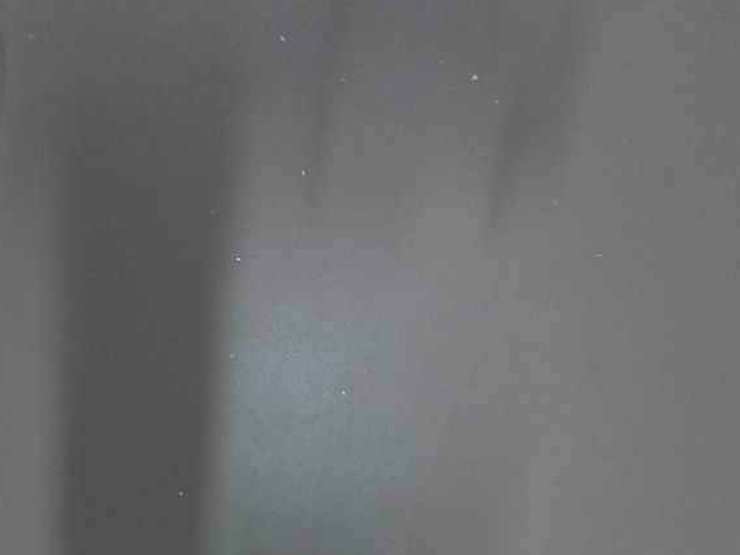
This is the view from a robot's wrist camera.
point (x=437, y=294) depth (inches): 13.1
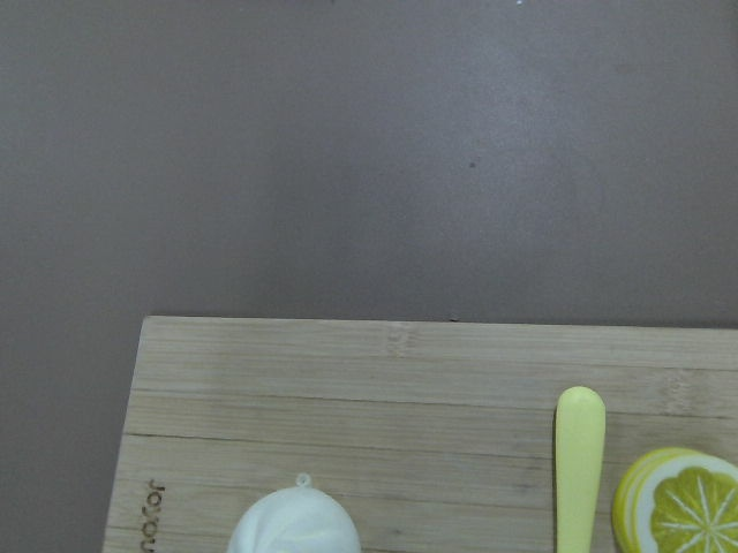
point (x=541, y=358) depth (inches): 10.5
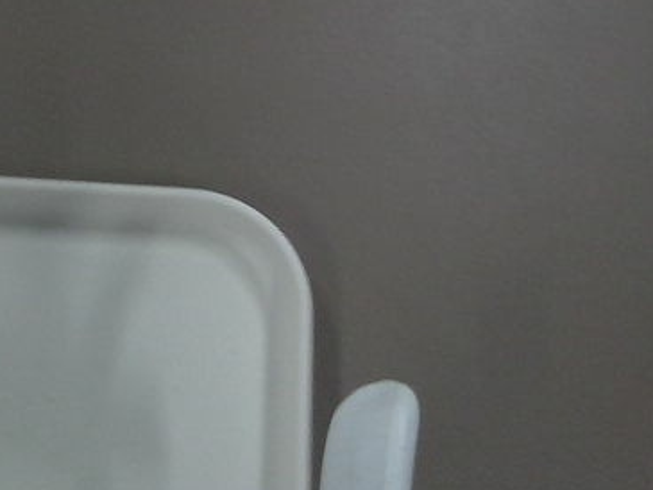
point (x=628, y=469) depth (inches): 10.2
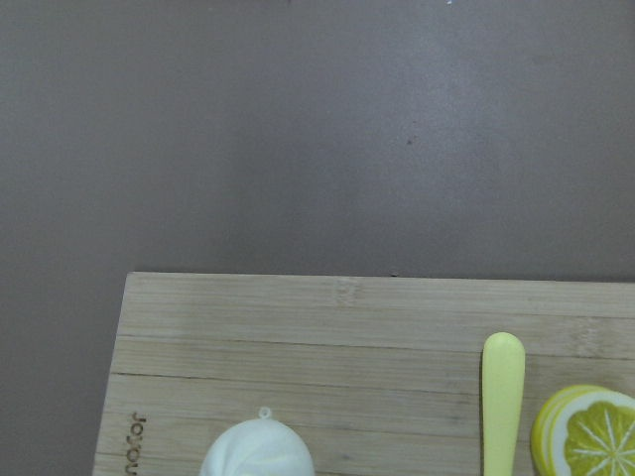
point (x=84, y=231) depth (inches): 12.9
